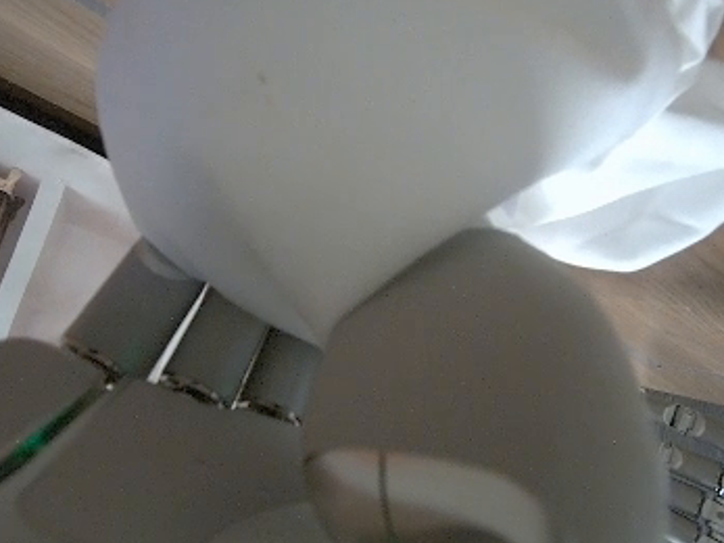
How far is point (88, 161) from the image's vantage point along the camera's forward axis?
404 millimetres

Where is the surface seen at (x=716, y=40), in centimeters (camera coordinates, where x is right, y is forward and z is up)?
(10.2, 14.1, 6.1)

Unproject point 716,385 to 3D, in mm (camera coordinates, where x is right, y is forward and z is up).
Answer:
(442, 586, -133)

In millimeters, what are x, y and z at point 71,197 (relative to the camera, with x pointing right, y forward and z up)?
(-256, 403, 59)

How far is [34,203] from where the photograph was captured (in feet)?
1.28

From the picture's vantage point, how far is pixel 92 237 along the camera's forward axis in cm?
41.3

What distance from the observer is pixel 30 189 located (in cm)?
38.7

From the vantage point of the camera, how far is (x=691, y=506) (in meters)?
0.32

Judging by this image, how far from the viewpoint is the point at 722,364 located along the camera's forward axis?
19.06 inches

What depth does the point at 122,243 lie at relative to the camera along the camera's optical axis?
424 mm

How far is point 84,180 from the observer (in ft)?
1.33

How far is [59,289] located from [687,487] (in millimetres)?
522

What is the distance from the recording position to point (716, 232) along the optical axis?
0.811 feet
